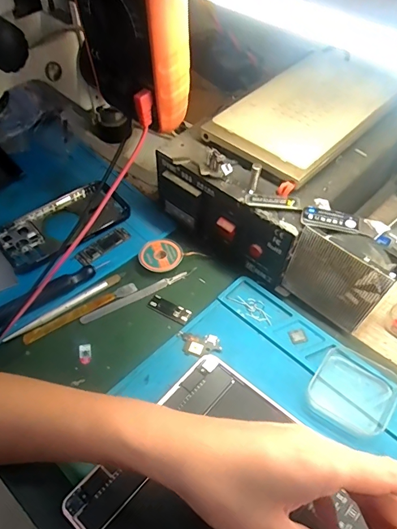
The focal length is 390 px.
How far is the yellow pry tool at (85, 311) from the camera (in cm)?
38.2
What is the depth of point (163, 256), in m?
0.409
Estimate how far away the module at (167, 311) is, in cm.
38.1
